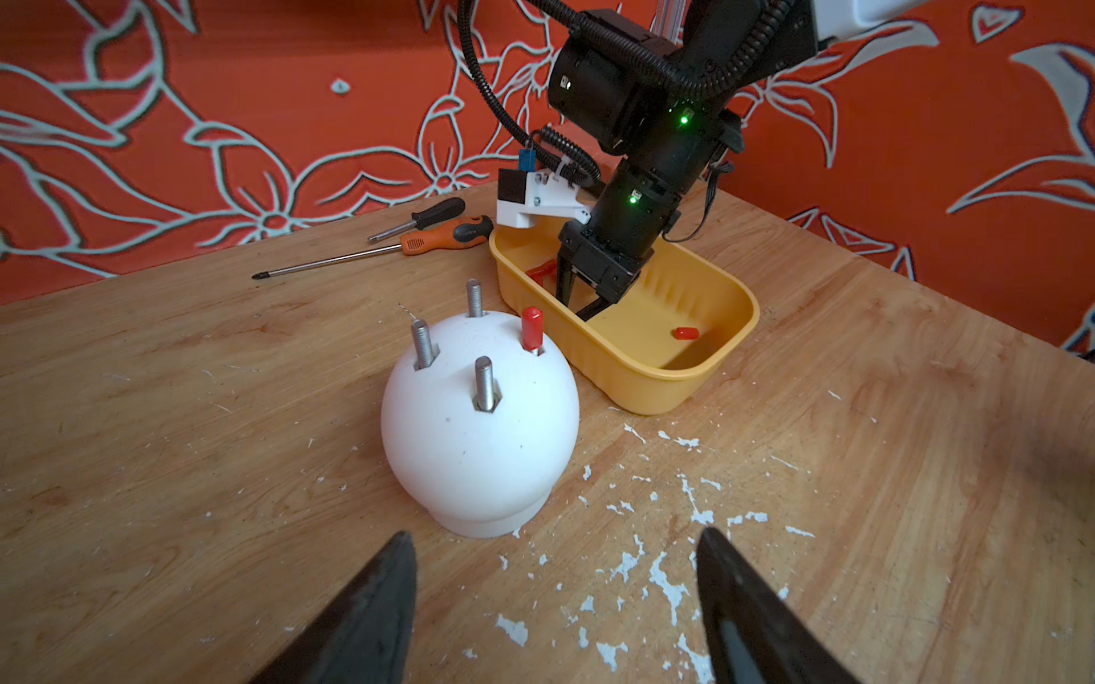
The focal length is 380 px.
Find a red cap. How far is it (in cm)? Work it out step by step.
Pixel: (530, 317)
Endpoints: (532, 306), (532, 350)
Size in the image = 350 - 306 = 44 px
True size ≈ 2.3 cm
Depth = focal length × true size / size in the image = 380 × 2.3 / 44 = 19.9 cm
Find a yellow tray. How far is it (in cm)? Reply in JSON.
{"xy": [678, 276], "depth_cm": 40.2}
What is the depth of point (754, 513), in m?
0.273
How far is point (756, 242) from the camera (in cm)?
55.1
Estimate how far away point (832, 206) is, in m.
0.630
